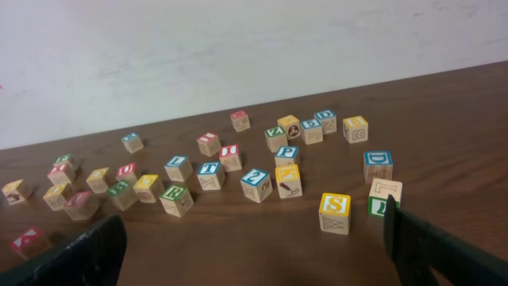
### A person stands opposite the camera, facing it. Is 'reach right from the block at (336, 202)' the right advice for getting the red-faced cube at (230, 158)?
Yes.

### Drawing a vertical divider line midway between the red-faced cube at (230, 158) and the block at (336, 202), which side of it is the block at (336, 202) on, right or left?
Right.

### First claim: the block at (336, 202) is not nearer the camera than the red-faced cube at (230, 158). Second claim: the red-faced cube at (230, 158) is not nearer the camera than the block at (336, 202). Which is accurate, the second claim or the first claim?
The second claim.

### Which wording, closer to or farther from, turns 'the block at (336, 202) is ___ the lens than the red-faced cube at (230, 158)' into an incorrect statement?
Farther from.

